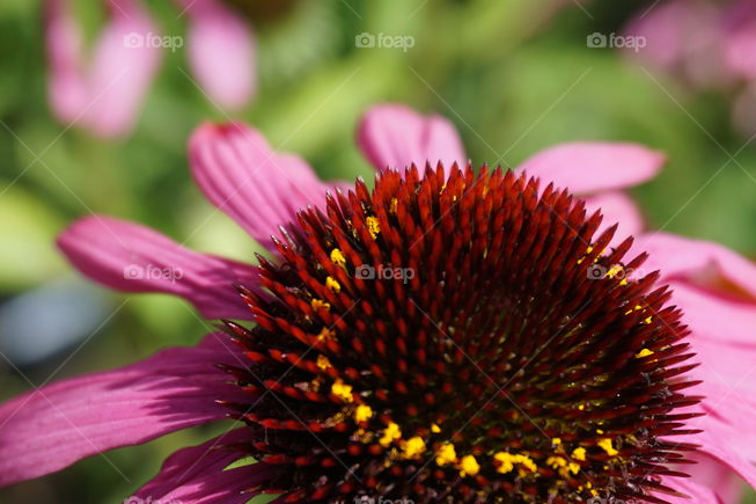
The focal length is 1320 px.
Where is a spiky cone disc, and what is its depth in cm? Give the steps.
Position in the image: (464, 375)
Endpoints: (246, 299), (683, 452)
Size in pixels = √((683 - 246)² + (452 - 299)²) = 463 px
Physical size ≈ 3.4 cm
Depth = focal length × physical size / size in pixels = 1320 × 3.4 / 463 = 9.7 cm
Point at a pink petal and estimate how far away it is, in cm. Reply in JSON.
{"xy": [98, 415], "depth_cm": 10.0}
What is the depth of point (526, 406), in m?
0.094
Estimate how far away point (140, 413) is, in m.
0.100
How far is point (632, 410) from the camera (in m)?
0.096
